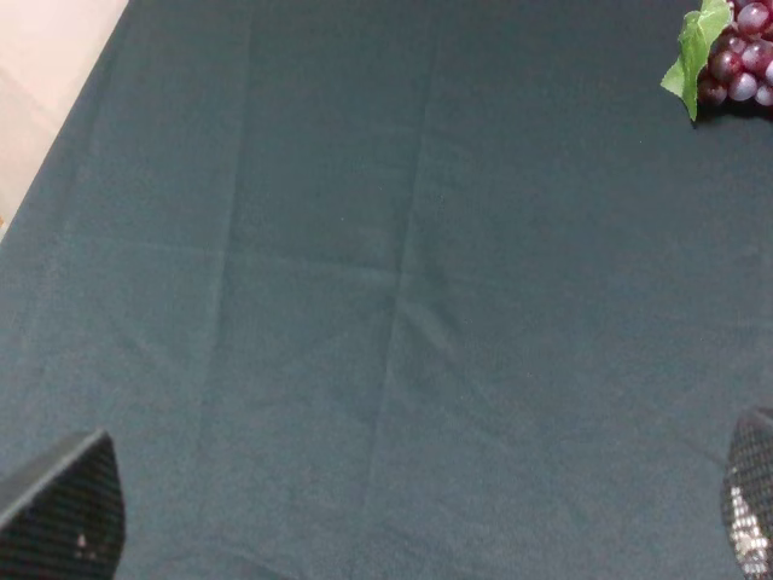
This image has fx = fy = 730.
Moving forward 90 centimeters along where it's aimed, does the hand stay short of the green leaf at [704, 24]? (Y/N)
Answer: N
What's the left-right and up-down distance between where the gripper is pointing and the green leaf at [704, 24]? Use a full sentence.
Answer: Before approaching the green leaf at [704, 24], the arm must first move 19.5 centimeters to the right and 4.9 centimeters up.
